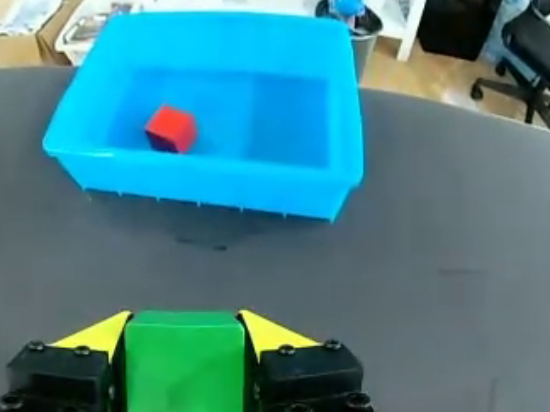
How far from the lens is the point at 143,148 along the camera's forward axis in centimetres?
30.2

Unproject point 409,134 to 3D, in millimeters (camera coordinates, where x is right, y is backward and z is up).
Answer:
(131, -321, 65)

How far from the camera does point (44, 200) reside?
27.2 cm

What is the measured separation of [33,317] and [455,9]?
1.728 meters

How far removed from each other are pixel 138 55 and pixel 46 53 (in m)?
1.247

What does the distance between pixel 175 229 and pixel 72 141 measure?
0.363 feet

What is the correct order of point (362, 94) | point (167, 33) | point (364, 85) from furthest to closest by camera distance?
point (364, 85)
point (362, 94)
point (167, 33)

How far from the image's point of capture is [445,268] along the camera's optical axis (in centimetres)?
26.5

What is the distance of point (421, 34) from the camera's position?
146.7 centimetres

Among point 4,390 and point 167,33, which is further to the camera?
point 167,33

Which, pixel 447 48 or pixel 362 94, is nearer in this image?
pixel 362 94

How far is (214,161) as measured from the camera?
218mm

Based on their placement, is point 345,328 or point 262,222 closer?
point 345,328

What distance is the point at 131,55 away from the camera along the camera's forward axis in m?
0.324

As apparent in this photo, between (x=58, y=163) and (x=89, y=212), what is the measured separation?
0.069 meters

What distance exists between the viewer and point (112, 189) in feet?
0.891

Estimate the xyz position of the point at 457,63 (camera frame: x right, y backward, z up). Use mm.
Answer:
(900, -1456, 643)

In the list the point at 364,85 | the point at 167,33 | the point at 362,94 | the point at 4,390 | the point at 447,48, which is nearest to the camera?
the point at 4,390

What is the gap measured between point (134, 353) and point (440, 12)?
1707 millimetres

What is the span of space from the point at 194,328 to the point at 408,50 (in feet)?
5.177

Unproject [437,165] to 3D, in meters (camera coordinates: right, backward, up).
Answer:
(0.152, -0.308, 0.035)

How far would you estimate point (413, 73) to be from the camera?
4.549 ft

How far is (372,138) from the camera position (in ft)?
1.038
